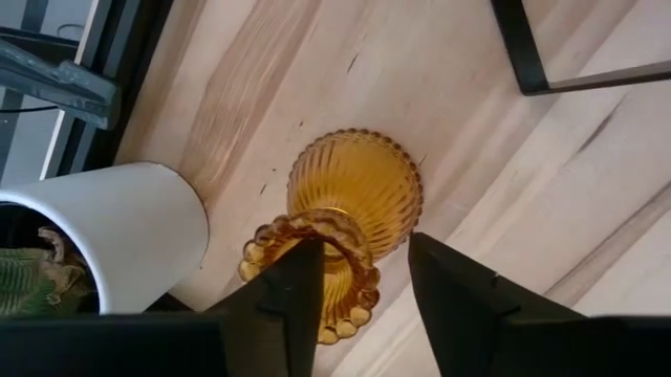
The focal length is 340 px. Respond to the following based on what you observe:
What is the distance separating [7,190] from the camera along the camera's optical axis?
0.403ft

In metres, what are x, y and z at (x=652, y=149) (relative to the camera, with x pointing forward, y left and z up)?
(0.145, -0.135, 0.018)

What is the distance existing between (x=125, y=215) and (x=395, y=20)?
0.477ft

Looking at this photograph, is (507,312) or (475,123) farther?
(475,123)

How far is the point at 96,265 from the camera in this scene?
12.3 centimetres

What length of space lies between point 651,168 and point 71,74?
0.882ft

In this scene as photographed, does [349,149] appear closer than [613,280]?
Yes

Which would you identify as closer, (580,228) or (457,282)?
(457,282)

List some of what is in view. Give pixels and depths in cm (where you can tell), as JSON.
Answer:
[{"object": "white pot", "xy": [105, 230], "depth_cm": 13.2}, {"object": "amber glass holder", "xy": [356, 189]}]

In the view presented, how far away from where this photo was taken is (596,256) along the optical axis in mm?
160

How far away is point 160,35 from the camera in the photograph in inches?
6.71

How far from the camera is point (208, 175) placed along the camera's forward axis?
18.6 cm

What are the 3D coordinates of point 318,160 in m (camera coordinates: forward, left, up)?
(0.139, 0.008, 0.013)

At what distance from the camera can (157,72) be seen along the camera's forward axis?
0.176 metres

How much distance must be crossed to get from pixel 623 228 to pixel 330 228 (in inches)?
5.70

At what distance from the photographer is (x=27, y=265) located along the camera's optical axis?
132mm

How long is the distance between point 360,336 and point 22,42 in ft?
0.783

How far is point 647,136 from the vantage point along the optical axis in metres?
0.144
